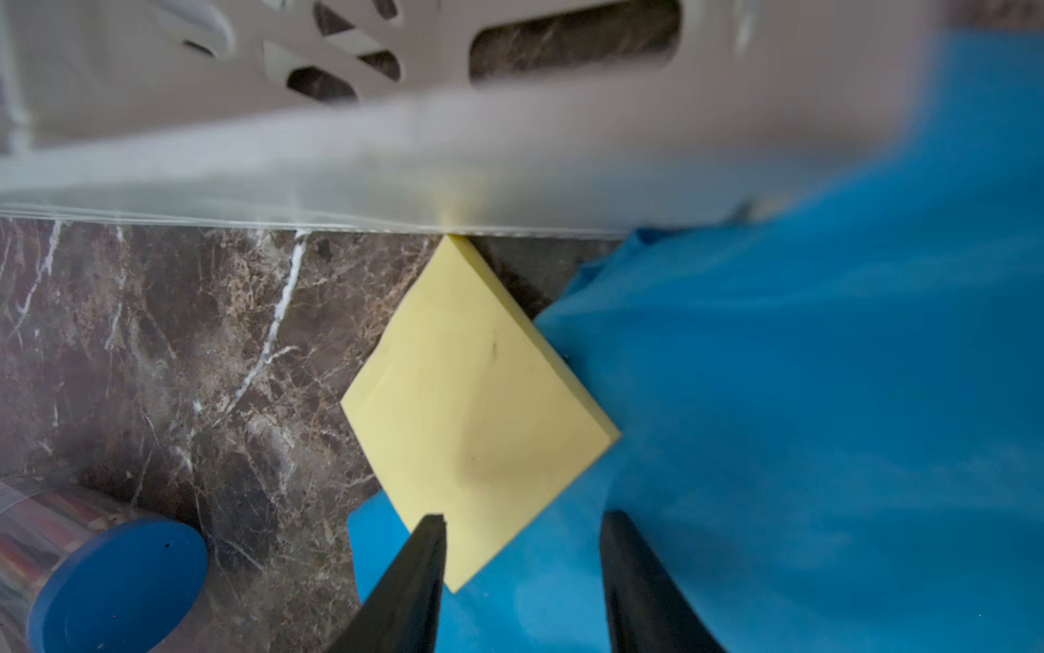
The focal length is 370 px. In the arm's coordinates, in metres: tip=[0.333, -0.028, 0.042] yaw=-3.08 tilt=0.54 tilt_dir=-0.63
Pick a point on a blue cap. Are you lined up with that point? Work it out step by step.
Blue cap: pixel (121, 592)
Going straight down, the gripper lands at: (531, 518)
Gap right in the image ≈ -0.230 m
Gap up in the image ≈ -0.095 m
Image right, in the arm's axes = (cos(yaw), sin(yaw)) = (cos(-3.08), sin(-3.08)) = (-0.998, -0.062)
Image up, in the arm's axes = (-sin(yaw), cos(yaw)) = (0.062, -0.998)
Move = gap right × image right + gap up × image up = -0.230 × (-0.998, -0.062) + (-0.095) × (0.062, -0.998) = (0.224, 0.109) m
Target = tip + move = (0.333, -0.028) + (0.224, 0.109) = (0.557, 0.081) m
Length of the move = √(0.224² + 0.109²) = 0.249 m
Lined up (within 0.02 m)? 0.249 ≥ 0.02, so no
